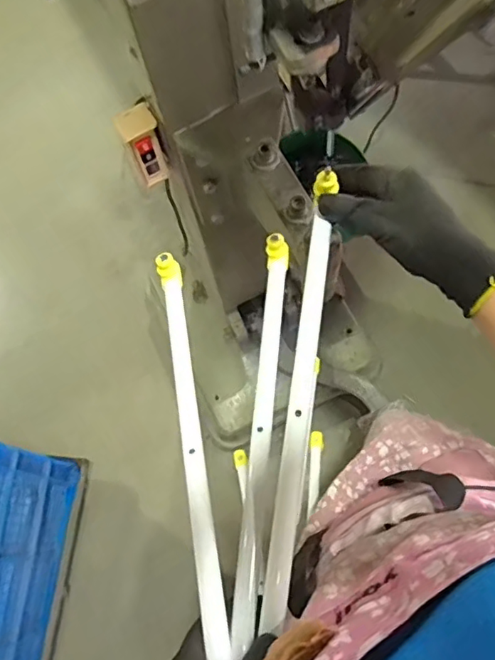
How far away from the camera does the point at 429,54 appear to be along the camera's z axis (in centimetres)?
31.2

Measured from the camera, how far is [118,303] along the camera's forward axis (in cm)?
166.0

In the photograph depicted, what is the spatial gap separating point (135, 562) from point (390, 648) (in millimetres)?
1314

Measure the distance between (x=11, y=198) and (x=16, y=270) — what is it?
32.7 cm

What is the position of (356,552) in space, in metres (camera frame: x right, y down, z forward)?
(0.078, 0.159, 0.389)

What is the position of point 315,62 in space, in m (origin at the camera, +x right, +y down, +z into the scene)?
(0.035, -0.138, 0.283)

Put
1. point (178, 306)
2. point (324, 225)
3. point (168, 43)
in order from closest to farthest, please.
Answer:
point (324, 225)
point (178, 306)
point (168, 43)

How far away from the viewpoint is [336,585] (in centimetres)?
34.9

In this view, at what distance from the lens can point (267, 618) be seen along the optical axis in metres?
0.351

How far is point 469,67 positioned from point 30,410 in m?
1.833

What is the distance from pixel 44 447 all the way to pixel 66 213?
922 mm

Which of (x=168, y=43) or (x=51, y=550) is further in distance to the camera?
(x=51, y=550)

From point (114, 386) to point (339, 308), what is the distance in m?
0.655

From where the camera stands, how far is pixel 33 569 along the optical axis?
3.799ft

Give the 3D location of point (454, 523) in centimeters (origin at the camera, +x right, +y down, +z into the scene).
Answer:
(13.8, 12.8, 36.1)

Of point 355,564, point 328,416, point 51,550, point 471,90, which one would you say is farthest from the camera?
point 471,90

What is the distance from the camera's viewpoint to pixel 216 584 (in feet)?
1.201

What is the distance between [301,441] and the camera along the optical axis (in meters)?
0.391

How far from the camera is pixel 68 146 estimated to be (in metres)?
2.004

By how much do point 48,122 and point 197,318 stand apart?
107.4 cm

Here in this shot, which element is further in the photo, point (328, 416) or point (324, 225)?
point (328, 416)

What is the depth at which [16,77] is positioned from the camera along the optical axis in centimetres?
196.4
